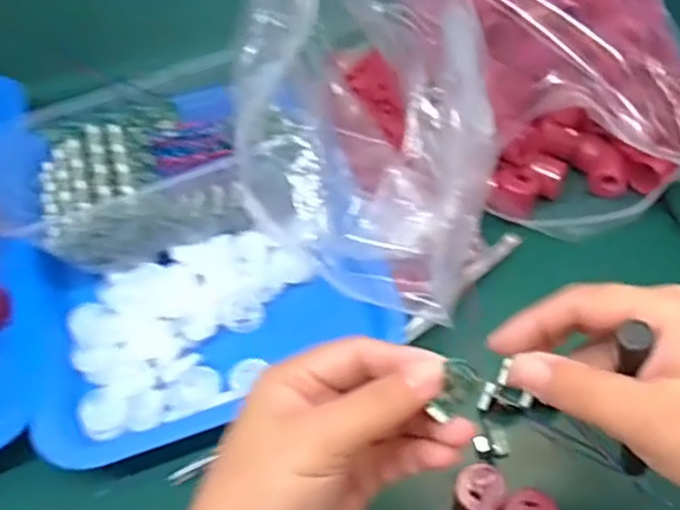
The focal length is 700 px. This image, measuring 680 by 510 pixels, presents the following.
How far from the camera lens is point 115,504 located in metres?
0.644

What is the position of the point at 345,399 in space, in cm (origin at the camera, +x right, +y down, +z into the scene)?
(0.3, 5.7, 27.9)

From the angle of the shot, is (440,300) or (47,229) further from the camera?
(47,229)

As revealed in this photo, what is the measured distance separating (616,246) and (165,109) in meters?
0.352

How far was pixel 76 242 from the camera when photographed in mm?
494

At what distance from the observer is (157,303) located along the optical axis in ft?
1.626

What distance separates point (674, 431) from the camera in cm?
23.7

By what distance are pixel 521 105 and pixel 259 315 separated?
24.5cm

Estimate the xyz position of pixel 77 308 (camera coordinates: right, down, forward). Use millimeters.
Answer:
(-171, 37, 508)

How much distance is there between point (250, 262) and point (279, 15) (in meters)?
0.173

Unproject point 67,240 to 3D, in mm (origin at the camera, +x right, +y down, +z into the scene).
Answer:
(-171, -9, 493)

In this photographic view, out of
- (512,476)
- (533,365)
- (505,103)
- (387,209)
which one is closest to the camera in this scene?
(533,365)

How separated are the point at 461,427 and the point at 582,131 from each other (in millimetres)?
329

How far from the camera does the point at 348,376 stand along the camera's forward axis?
0.301 metres

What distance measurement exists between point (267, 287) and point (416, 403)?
23.7 cm

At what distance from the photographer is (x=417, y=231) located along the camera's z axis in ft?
1.486

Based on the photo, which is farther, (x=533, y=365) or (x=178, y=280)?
(x=178, y=280)

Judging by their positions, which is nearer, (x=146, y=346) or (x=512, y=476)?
(x=512, y=476)

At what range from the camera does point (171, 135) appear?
1.798ft

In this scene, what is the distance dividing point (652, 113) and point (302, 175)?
26.7 centimetres

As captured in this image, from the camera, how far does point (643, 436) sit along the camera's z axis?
0.242 meters

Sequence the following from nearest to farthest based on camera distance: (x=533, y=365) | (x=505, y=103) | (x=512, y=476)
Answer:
(x=533, y=365) → (x=512, y=476) → (x=505, y=103)

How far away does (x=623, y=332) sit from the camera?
25.3 cm
